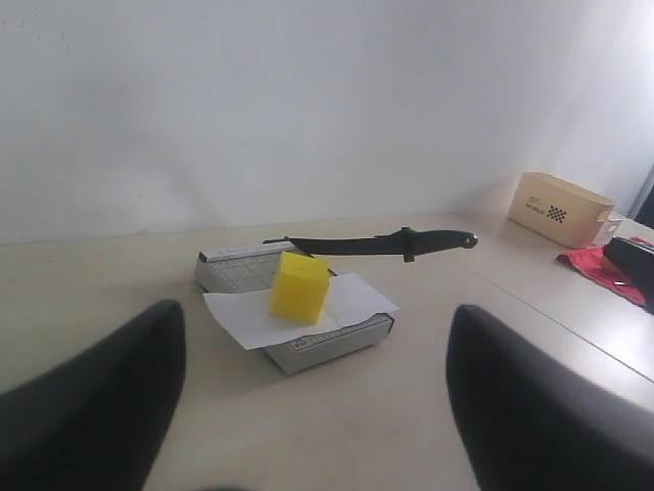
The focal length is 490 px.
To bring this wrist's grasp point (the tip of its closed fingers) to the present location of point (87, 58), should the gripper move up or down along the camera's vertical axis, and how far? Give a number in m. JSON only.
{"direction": "up", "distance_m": 0.230}

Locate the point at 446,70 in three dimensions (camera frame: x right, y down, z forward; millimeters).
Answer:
(262, -319, 1029)

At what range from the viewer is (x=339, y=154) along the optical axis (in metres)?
0.966

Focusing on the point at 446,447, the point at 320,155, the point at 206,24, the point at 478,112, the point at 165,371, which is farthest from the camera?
the point at 478,112

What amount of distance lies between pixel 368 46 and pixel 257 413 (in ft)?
2.097

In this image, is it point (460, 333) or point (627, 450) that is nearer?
point (627, 450)

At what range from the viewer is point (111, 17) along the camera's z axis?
1.978 feet

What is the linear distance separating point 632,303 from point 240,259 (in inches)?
34.62

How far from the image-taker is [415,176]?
1.160 m

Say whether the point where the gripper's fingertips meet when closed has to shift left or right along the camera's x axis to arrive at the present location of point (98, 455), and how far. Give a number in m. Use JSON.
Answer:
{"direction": "left", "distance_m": 0.033}

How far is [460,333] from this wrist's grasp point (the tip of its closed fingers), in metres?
0.034

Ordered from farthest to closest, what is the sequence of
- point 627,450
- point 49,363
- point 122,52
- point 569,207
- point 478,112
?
point 569,207 > point 478,112 > point 122,52 > point 49,363 > point 627,450

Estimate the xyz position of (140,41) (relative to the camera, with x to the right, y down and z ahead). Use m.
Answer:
(-0.230, -0.233, 0.635)

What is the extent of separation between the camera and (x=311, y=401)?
544 millimetres

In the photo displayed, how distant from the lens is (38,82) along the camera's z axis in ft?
1.941

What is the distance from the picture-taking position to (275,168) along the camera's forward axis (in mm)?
885

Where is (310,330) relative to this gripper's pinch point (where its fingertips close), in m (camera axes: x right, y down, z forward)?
(-0.012, 0.103, 0.480)

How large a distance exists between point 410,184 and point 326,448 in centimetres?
77.1

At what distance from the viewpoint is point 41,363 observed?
494 millimetres

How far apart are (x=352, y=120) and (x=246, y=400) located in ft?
1.913

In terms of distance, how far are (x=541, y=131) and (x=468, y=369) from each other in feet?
4.809

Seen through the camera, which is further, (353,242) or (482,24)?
(482,24)

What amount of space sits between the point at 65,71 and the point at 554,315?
0.877 m

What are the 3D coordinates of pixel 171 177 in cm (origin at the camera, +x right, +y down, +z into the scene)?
(-23.1, -7.1, 76.5)

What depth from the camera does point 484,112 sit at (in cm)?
119.5

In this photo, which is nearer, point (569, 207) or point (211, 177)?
point (211, 177)

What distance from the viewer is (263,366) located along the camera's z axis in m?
0.575
